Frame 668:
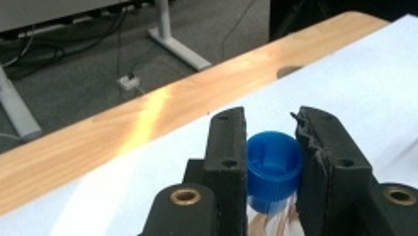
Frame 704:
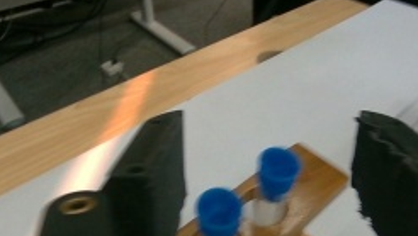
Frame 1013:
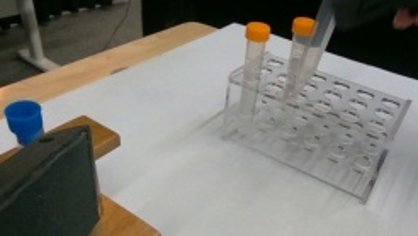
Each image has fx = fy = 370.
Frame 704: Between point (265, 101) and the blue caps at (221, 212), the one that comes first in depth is the blue caps at (221, 212).
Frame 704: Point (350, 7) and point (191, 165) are 43 centimetres apart.
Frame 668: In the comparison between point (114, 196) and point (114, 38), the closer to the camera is point (114, 196).
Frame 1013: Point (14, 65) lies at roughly 181 centimetres from the camera.
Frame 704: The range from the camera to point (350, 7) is 59 centimetres.
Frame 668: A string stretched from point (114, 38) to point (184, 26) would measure 37 centimetres.
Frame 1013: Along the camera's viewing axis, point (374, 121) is 30 centimetres out.
